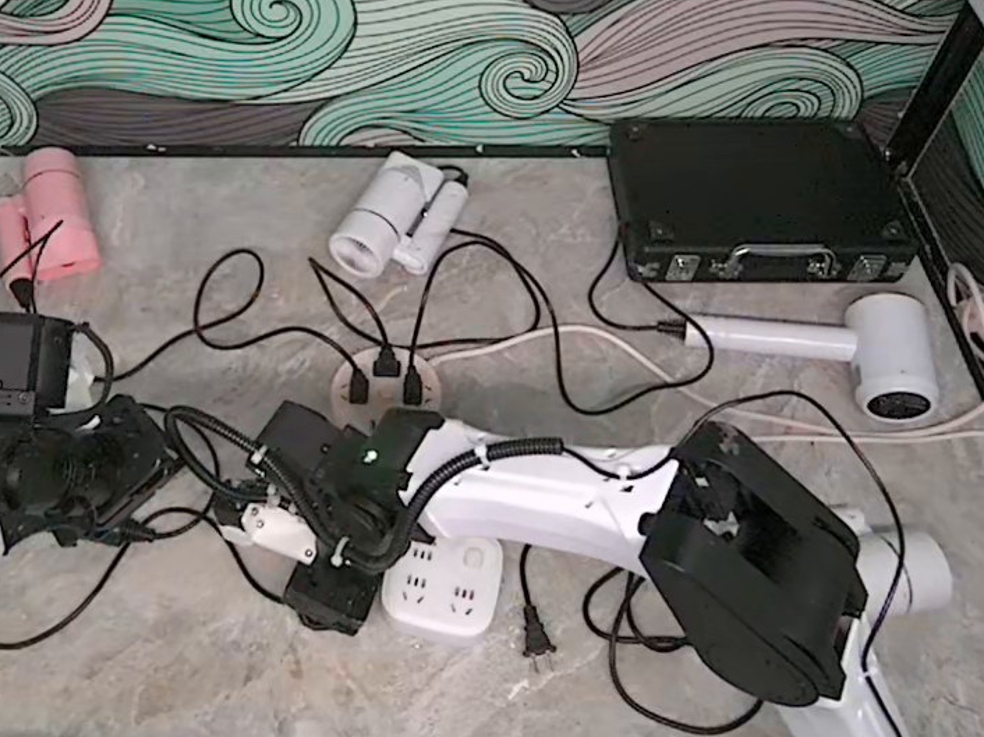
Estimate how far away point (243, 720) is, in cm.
82.2
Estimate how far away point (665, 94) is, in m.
1.22
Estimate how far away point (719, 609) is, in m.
0.49
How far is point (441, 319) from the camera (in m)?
1.08
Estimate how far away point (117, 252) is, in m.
1.14
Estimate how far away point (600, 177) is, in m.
1.22
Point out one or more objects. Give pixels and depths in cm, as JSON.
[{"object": "black corner frame post", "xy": [935, 109], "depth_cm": 119.2}]
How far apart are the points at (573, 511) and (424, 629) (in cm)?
35.3
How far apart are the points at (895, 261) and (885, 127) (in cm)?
24.9
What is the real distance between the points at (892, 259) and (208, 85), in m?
0.79
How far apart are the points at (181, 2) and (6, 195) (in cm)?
30.3
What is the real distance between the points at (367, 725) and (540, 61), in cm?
73.3
